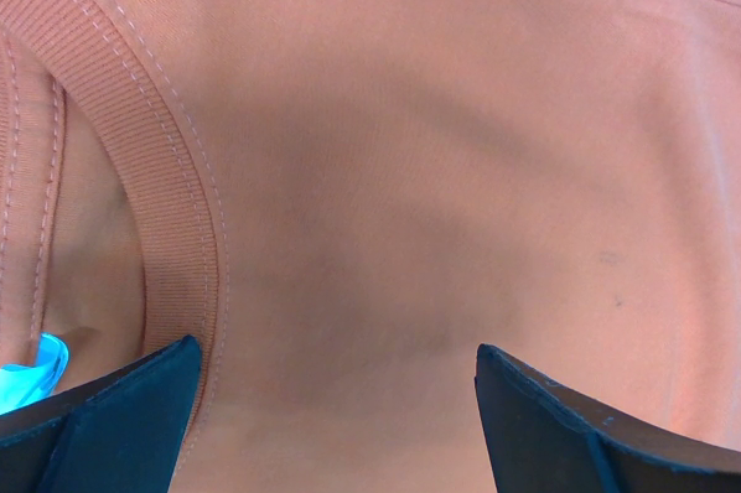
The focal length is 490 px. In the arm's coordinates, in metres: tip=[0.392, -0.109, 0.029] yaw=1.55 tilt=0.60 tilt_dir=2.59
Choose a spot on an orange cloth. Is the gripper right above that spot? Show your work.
Orange cloth: at (346, 190)
Spot straight below the gripper: (321, 331)
Error right in the picture ≈ 0.008 m
Error up in the picture ≈ 0.047 m
Picture right, in the arm's axes = (cos(yaw), sin(yaw)) = (cos(1.55), sin(1.55)) = (0.021, 1.000)
Picture up, in the arm's axes = (-sin(yaw), cos(yaw)) = (-1.000, 0.021)
Move = error right × picture right + error up × picture up = 0.008 × (0.021, 1.000) + 0.047 × (-1.000, 0.021) = (-0.047, 0.009) m
Target = tip + move = (0.392, -0.109) + (-0.047, 0.009) = (0.345, -0.100) m
Distance to move = √((-0.047)² + 0.009²) = 0.048 m
Lined up (within 0.02 m)? 0.048 ≥ 0.02, so no
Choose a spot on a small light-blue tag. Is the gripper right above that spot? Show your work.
Small light-blue tag: at (17, 385)
Spot straight below the gripper: (321, 331)
Error right in the picture ≈ -0.084 m
Error up in the picture ≈ 0.005 m (measured parallel to the ground, though from here the point appears below the landing spot)
Picture right, in the arm's axes = (cos(yaw), sin(yaw)) = (cos(1.55), sin(1.55)) = (0.021, 1.000)
Picture up, in the arm's axes = (-sin(yaw), cos(yaw)) = (-1.000, 0.021)
Move = error right × picture right + error up × picture up = -0.084 × (0.021, 1.000) + 0.005 × (-1.000, 0.021) = (-0.007, -0.084) m
Target = tip + move = (0.392, -0.109) + (-0.007, -0.084) = (0.385, -0.193) m
Distance to move = √((-0.007)² + (-0.084)²) = 0.084 m
Lined up (within 0.02 m)? 0.084 ≥ 0.02, so no
